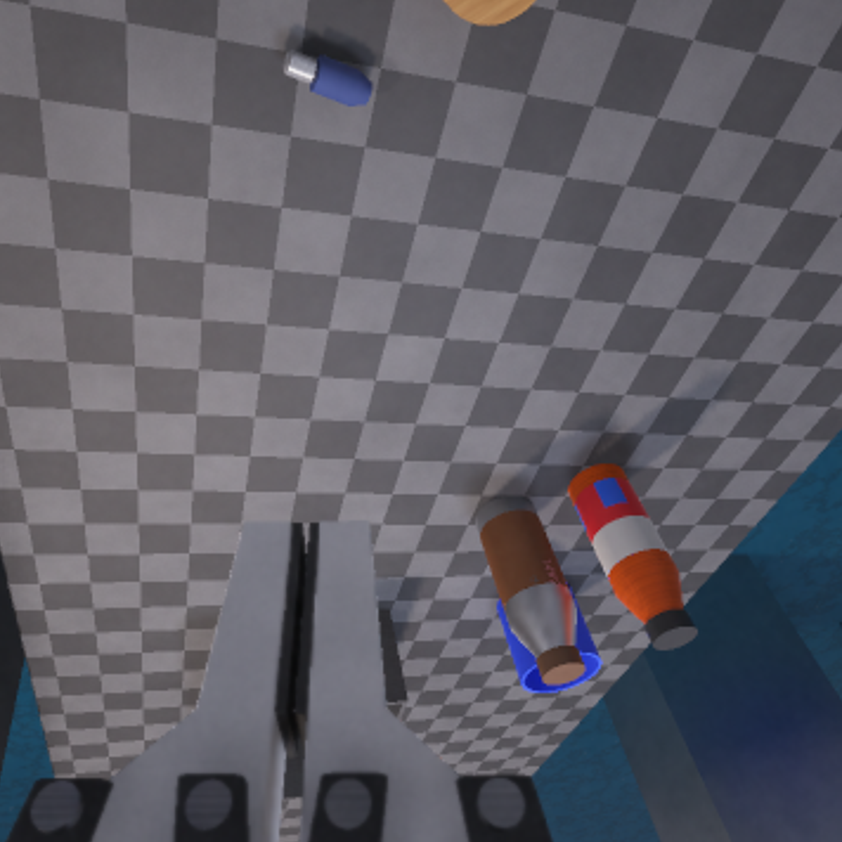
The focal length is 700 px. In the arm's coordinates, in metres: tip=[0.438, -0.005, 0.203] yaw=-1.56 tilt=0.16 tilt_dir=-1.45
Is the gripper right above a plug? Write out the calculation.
Plug: pixel (329, 79)
Where the gripper would land: (247, 17)
Error right in the image ≈ 0.032 m
Error up in the image ≈ -0.021 m
Image right, in the arm's axes = (cos(yaw), sin(yaw)) = (cos(-1.56), sin(-1.56)) = (0.011, -1.000)
Image up, in the arm's axes = (-sin(yaw), cos(yaw)) = (1.000, 0.011)
Move = error right × image right + error up × image up = 0.032 × (0.011, -1.000) + (-0.021) × (1.000, 0.011) = (-0.021, -0.032) m
New position = tip + move = (0.438, -0.005) + (-0.021, -0.032) = (0.417, -0.037) m
Length of the move = √((-0.021)² + (-0.032)²) = 0.038 m
Lined up (within 0.02 m)? 0.038 ≥ 0.02, so no
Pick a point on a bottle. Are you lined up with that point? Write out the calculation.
Bottle: pixel (530, 585)
Where the gripper would land: (247, 17)
Error right in the image ≈ 0.149 m
Error up in the image ≈ -0.344 m
Image right, in the arm's axes = (cos(yaw), sin(yaw)) = (cos(-1.56), sin(-1.56)) = (0.011, -1.000)
Image up, in the arm's axes = (-sin(yaw), cos(yaw)) = (1.000, 0.011)
Move = error right × image right + error up × image up = 0.149 × (0.011, -1.000) + (-0.344) × (1.000, 0.011) = (-0.342, -0.153) m
New position = tip + move = (0.438, -0.005) + (-0.342, -0.153) = (0.096, -0.158) m
Length of the move = √((-0.342)² + (-0.153)²) = 0.375 m
Lined up (within 0.02 m)? 0.375 ≥ 0.02, so no
